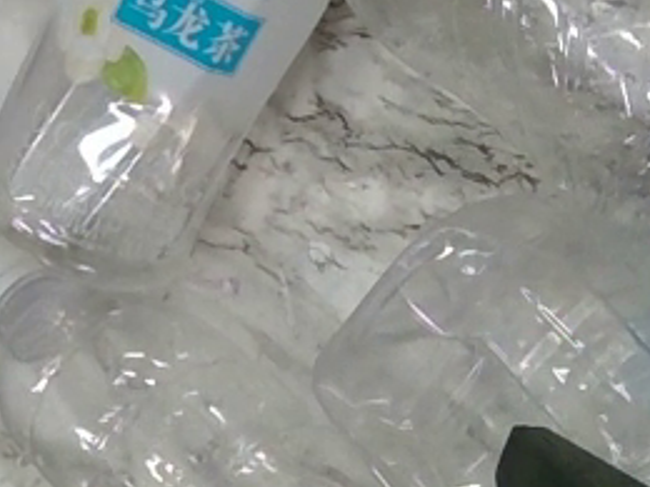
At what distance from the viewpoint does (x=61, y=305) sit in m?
0.317

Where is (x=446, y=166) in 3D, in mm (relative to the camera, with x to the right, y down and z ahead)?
(30, -19, 280)

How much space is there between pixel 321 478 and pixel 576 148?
11.4 centimetres

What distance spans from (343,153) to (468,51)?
1.91 inches

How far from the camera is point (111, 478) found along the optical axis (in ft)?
0.870

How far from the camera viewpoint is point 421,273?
0.213 m

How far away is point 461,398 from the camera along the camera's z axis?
20.7 centimetres

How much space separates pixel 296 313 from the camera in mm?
308

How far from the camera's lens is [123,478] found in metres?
0.264

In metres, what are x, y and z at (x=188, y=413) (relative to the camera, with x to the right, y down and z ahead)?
(-0.041, 0.051, 0.320)

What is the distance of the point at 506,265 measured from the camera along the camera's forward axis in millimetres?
209

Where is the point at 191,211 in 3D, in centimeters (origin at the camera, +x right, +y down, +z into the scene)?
(-3.6, -0.8, 28.9)

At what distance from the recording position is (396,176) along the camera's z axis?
11.35 inches

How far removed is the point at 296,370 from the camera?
31.0 cm

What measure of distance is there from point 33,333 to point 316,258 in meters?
0.083
